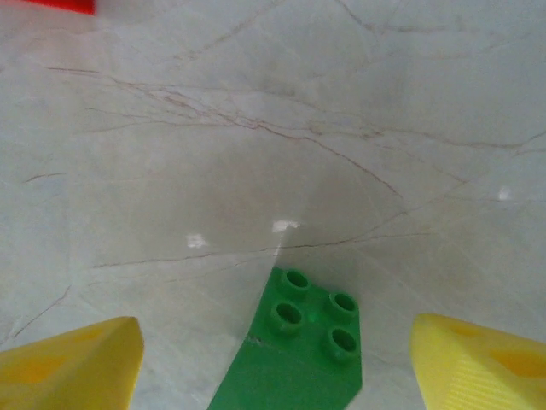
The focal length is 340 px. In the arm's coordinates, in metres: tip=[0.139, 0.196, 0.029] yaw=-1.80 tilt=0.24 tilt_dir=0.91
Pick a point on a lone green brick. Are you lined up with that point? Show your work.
Lone green brick: at (294, 350)
Spot straight below the gripper: (274, 332)
Error right in the picture ≈ 0.006 m
Error up in the picture ≈ 0.000 m
Picture right, in the arm's axes = (cos(yaw), sin(yaw)) = (cos(-1.80), sin(-1.80)) = (-0.227, -0.974)
Picture up, in the arm's axes = (-sin(yaw), cos(yaw)) = (0.974, -0.227)
Move = error right · picture right + error up · picture up = 0.006 · (-0.227, -0.974) + 0.000 · (0.974, -0.227) = (-0.001, -0.006) m
Target = tip + move = (0.139, 0.196) + (-0.001, -0.006) = (0.138, 0.190) m
Distance to move = √((-0.001)² + (-0.006)²) = 0.006 m
Lined up (within 0.02 m)? 0.006 < 0.02, so yes
